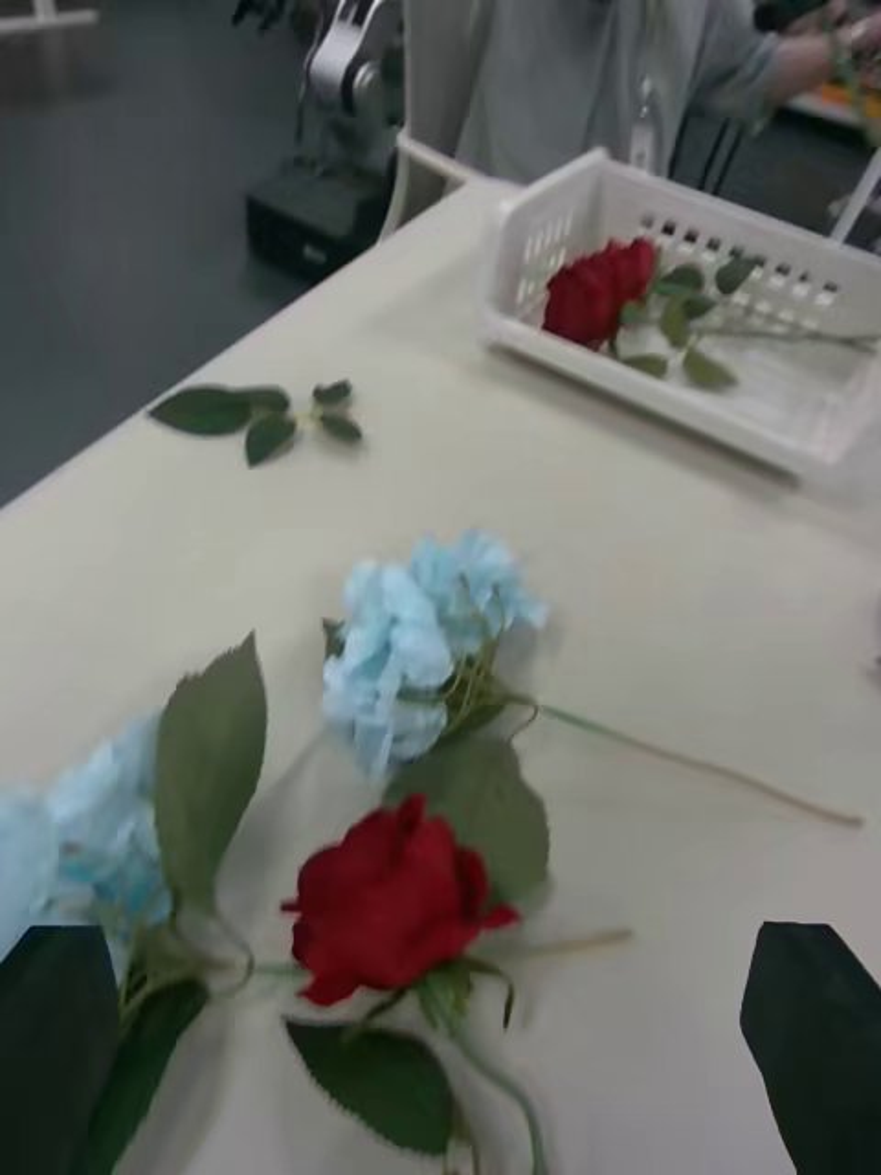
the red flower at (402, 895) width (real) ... 6 cm
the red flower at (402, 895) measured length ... 8 cm
